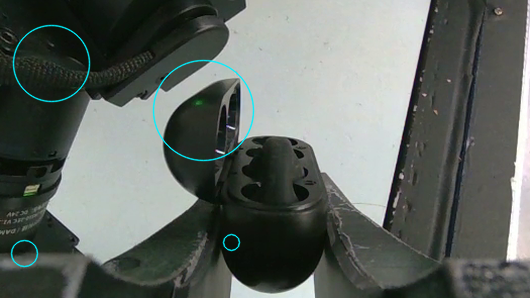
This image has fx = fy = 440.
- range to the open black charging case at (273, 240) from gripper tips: 5.9 centimeters
